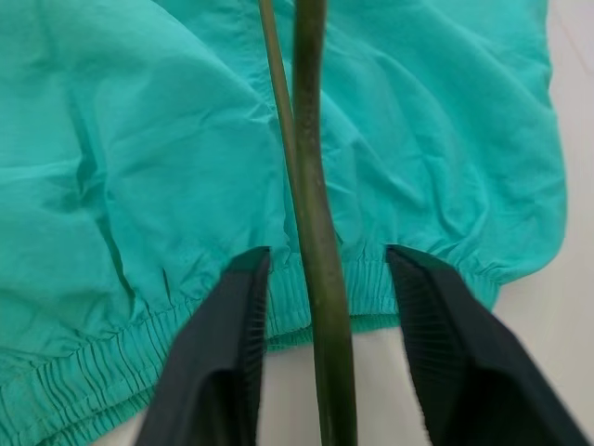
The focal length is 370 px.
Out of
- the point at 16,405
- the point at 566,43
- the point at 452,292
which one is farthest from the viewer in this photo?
the point at 566,43

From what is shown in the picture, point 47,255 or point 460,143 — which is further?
point 460,143

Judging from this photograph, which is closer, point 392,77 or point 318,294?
point 318,294

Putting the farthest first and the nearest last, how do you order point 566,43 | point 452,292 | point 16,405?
point 566,43 → point 16,405 → point 452,292

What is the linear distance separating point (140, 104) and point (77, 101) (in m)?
0.024

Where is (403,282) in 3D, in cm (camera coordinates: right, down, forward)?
(2.6, 1.4, 8.6)

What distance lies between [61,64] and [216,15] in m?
0.066

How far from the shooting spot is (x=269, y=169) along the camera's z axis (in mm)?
135

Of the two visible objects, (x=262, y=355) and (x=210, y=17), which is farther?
(x=210, y=17)

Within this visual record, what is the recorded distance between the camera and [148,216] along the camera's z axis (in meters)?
0.123

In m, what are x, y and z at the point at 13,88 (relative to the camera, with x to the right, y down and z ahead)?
(-0.096, -0.046, 0.124)

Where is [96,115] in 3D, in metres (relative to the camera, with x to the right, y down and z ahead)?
(-0.068, -0.037, 0.125)

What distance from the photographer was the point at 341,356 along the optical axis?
0.282 feet

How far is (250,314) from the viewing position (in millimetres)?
68

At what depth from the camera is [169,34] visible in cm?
12.5

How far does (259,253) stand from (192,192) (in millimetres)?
56

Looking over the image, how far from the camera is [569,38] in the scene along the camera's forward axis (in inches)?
9.75

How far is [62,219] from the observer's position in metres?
0.114

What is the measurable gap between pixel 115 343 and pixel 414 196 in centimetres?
13.0

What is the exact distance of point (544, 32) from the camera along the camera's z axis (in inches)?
8.28

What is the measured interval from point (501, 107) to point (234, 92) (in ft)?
0.426

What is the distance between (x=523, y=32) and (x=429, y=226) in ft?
0.440

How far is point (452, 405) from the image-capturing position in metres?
0.064
